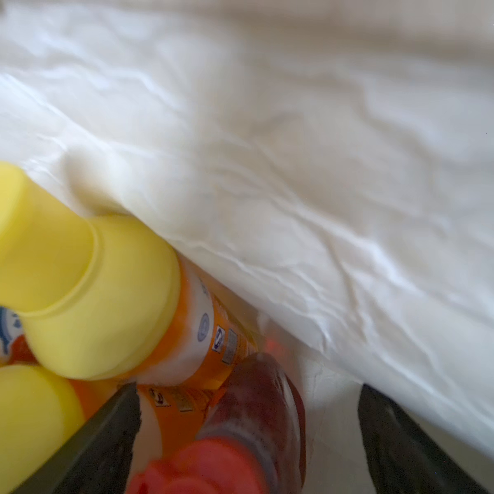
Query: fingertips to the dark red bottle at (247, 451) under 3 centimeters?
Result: yep
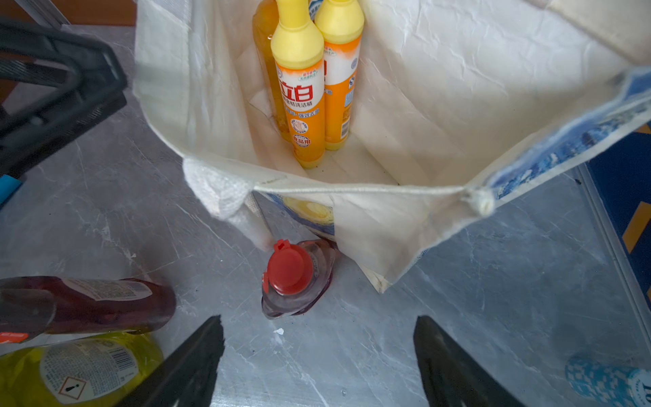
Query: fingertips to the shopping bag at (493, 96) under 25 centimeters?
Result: yep
